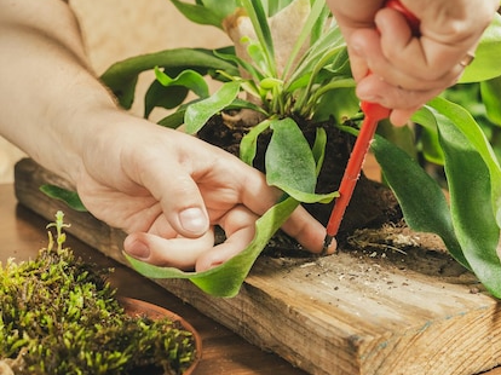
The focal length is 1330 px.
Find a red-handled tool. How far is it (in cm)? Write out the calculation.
Pixel: (362, 142)
Edges: (326, 251), (406, 9)
Size in pixels = √((406 − 326)² + (251 − 9)²) = 255 px
Actual size ≈ 17.4 cm
Depth = focal length × actual size ÷ size in pixels = 1330 × 17.4 ÷ 255 = 90.8 cm
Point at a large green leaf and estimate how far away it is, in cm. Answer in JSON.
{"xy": [473, 192], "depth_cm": 96.0}
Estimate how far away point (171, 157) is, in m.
0.932
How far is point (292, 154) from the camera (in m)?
0.968
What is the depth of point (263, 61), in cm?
103.9
